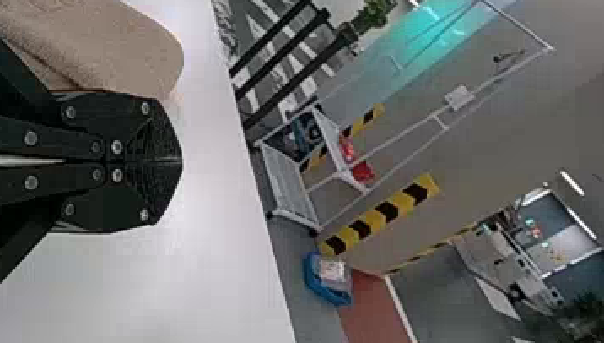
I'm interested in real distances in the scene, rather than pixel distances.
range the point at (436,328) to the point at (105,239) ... 343 cm
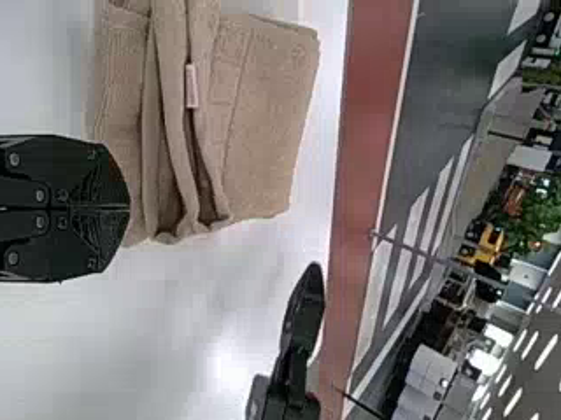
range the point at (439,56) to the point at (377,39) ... 140 cm
